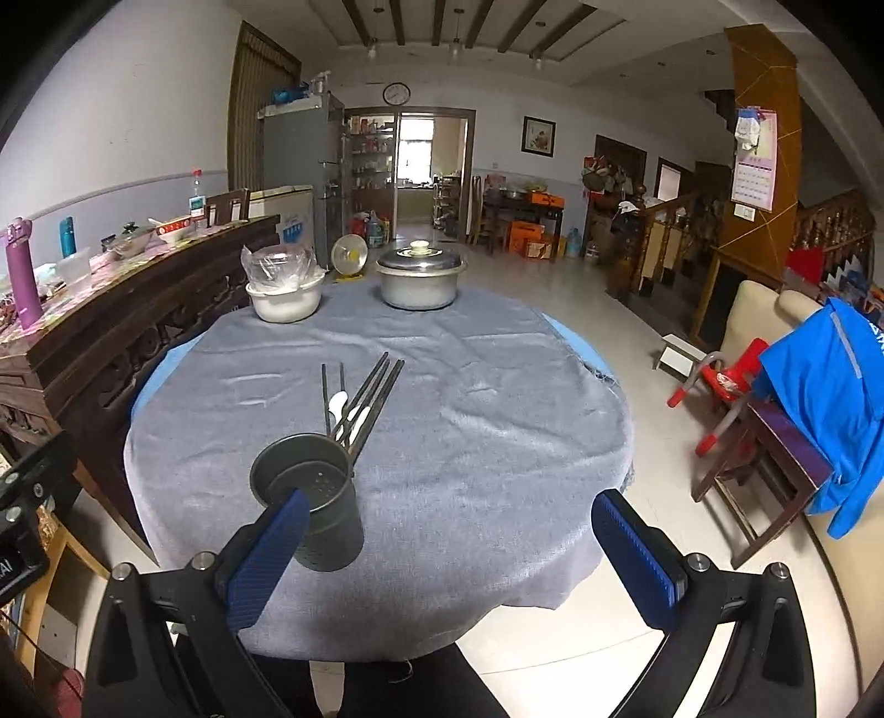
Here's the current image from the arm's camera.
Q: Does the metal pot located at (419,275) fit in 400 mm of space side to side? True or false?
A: True
